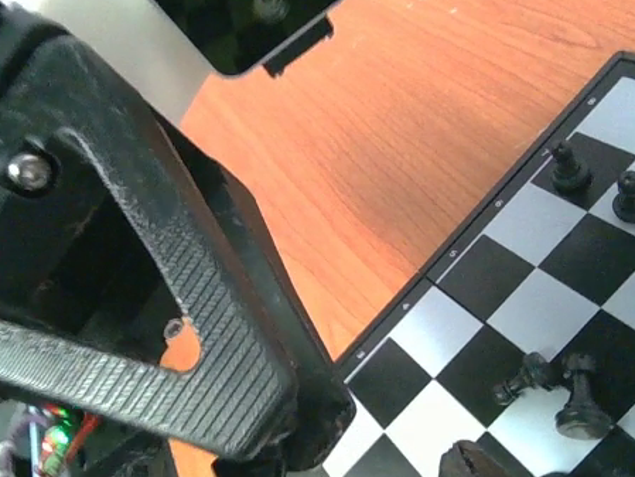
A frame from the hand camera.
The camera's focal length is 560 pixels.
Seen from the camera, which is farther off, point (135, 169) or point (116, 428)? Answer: point (116, 428)
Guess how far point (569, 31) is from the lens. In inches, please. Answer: roughly 12.3 in
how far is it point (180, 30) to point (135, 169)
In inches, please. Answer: roughly 2.0 in
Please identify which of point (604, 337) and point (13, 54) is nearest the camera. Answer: point (13, 54)
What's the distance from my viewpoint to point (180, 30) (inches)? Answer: roughly 5.1 in
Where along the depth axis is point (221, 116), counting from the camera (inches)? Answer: roughly 18.6 in
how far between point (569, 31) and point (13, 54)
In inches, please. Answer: roughly 11.7 in
